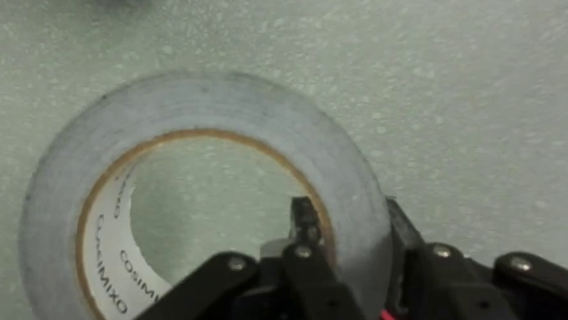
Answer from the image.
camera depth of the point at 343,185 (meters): 0.148
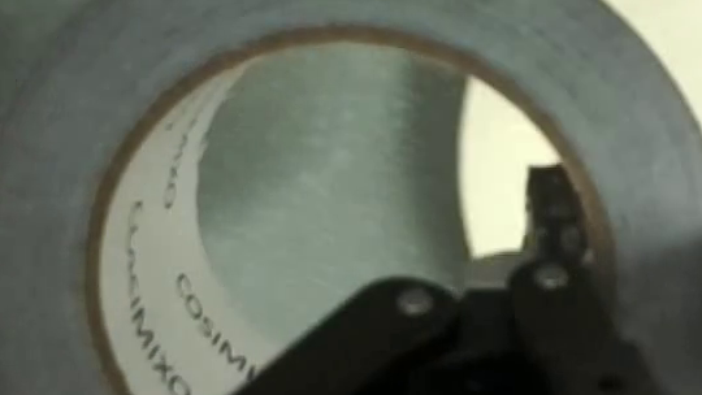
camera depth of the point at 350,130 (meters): 0.360
